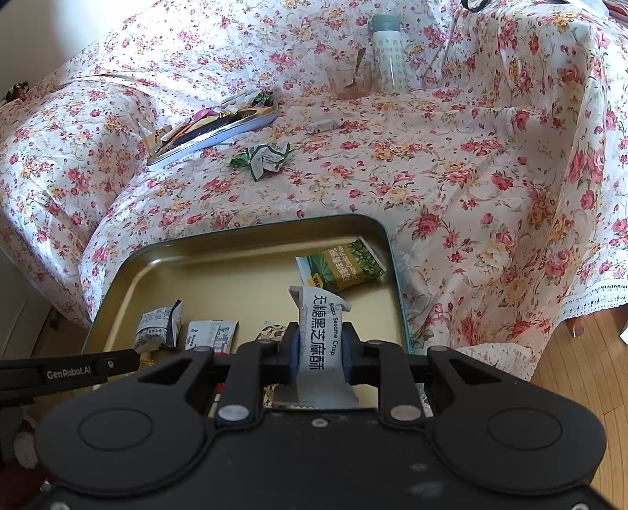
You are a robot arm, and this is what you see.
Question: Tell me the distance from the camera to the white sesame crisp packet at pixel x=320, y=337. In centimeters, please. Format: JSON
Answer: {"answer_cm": 12.3}

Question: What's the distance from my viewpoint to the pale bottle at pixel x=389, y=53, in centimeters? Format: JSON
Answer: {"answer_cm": 49.7}

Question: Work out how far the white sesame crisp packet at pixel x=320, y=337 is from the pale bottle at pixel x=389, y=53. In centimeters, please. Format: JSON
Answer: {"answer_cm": 61.2}

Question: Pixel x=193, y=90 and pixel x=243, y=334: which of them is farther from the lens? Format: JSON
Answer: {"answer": "pixel x=193, y=90"}

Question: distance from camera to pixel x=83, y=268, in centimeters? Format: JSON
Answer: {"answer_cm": 36.7}

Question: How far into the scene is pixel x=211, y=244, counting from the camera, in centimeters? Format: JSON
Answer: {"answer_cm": 31.5}

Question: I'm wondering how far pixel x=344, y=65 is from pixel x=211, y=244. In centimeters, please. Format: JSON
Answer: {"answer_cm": 56.1}

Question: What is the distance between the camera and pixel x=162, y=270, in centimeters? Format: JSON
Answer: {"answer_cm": 32.3}

